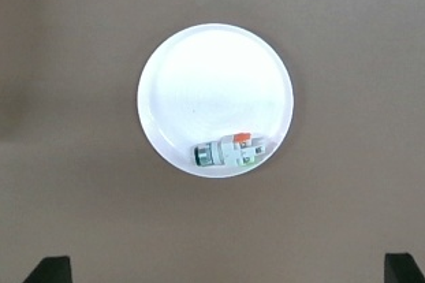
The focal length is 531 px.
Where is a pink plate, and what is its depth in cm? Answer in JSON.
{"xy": [193, 84], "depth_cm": 63.7}
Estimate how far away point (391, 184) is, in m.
0.650
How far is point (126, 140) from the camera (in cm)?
65.0
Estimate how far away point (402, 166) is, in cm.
64.7
